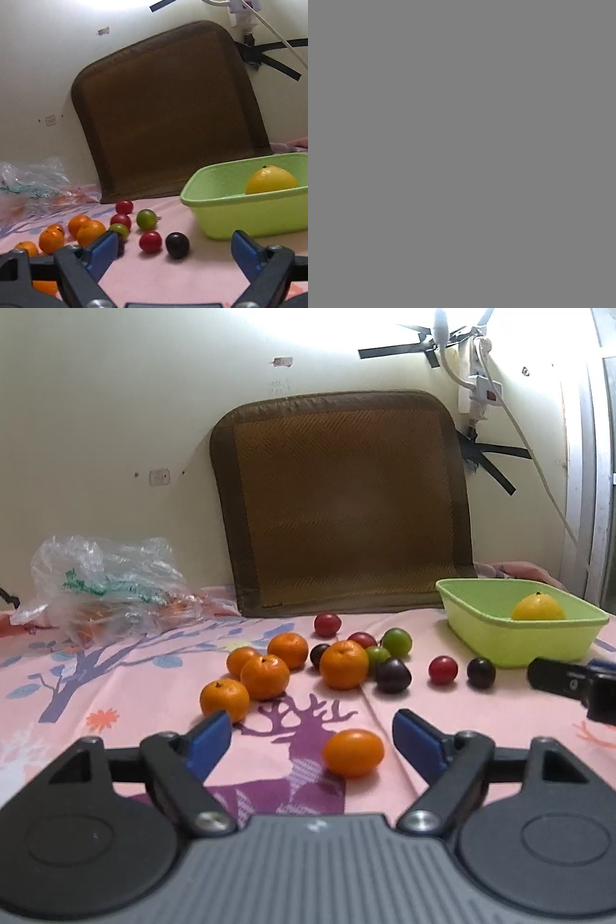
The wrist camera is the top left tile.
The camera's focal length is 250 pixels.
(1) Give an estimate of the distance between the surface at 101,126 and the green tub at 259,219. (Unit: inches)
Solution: 17.2 inches or so.
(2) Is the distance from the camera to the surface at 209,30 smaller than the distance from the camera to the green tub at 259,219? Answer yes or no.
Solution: no
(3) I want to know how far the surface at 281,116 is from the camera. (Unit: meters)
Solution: The depth is 0.482 meters.
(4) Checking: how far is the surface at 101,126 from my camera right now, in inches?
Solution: Estimated at 22.5 inches.
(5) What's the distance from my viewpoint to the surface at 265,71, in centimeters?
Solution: 47.6 centimeters.
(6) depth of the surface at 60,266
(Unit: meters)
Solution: The depth is 0.076 meters.
